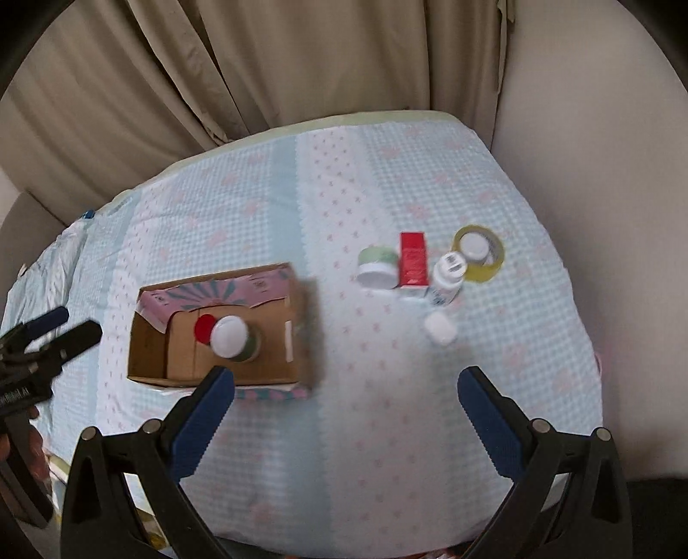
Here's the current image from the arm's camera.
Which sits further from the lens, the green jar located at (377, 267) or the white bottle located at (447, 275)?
green jar

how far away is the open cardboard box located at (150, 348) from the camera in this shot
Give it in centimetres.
38.9

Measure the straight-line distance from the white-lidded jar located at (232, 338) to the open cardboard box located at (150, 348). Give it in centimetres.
19.9

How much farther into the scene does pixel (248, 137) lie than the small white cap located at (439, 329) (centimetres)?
31.4

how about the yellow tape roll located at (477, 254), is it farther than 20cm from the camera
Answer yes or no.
yes

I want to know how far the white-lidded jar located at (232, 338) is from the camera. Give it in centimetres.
36.8

